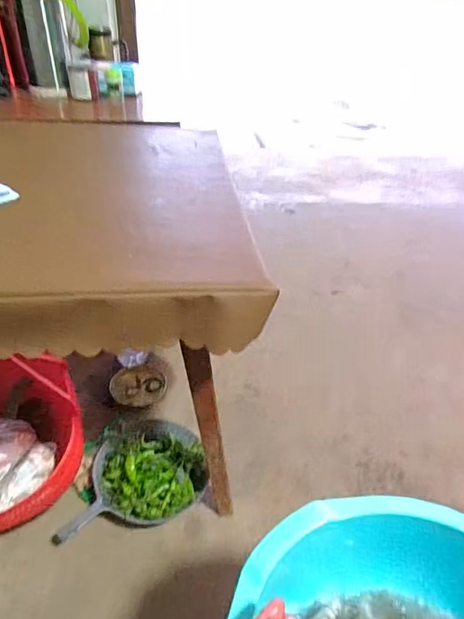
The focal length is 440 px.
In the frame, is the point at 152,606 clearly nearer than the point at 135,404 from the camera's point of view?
Yes

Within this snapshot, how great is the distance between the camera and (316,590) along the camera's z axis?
0.555 metres

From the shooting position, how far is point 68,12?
3.843 ft

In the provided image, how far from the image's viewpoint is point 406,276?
1.647 m

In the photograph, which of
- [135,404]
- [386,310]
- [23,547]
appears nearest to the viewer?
[23,547]

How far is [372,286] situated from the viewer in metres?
1.598

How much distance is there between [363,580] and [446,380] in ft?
2.803

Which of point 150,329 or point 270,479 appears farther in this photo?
point 270,479

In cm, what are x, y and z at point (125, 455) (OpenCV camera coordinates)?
(-22.5, 30.7, 93.1)

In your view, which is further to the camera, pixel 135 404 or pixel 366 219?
pixel 366 219

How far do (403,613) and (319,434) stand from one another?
542mm

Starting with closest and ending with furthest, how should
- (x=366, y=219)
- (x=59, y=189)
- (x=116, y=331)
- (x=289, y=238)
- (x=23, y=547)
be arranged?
1. (x=116, y=331)
2. (x=59, y=189)
3. (x=23, y=547)
4. (x=289, y=238)
5. (x=366, y=219)

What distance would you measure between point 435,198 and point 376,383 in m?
1.348

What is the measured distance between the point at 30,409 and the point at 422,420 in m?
0.986

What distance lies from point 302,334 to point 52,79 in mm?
1025

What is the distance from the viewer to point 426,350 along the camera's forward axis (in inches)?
54.17

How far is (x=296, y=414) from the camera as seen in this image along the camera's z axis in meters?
1.135

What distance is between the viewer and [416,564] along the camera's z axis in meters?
0.549

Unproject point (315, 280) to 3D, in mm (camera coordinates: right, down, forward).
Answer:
(298, -106, 1586)

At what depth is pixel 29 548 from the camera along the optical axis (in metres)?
0.837

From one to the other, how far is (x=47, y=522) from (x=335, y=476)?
61.3 centimetres

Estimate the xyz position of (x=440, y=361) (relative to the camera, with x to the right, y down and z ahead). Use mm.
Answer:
(631, 156, 1340)

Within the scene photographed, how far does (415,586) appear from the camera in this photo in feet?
1.803
